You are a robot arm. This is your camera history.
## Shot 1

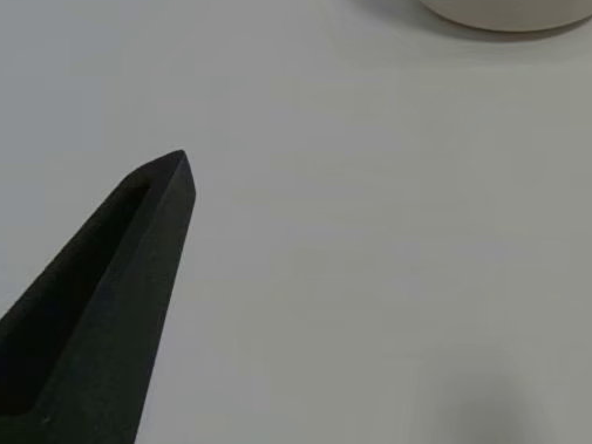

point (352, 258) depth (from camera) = 23.7 centimeters
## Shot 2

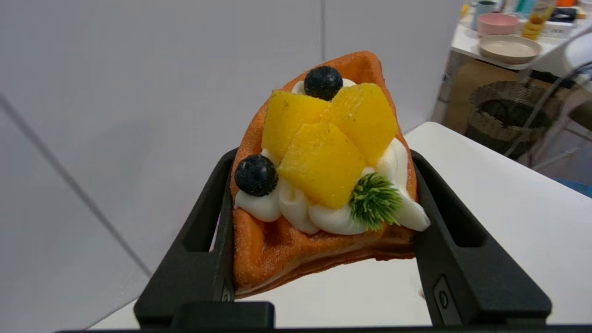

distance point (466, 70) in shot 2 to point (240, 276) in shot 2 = 141.3 centimeters
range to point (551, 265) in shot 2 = 52.6 centimeters
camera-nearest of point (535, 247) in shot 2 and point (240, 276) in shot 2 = point (240, 276) in shot 2
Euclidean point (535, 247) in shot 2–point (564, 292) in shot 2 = 8.6 centimeters
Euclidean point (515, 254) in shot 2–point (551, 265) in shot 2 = 5.5 centimeters
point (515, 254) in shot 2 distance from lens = 54.8 centimeters
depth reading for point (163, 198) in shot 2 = 45.7 centimeters
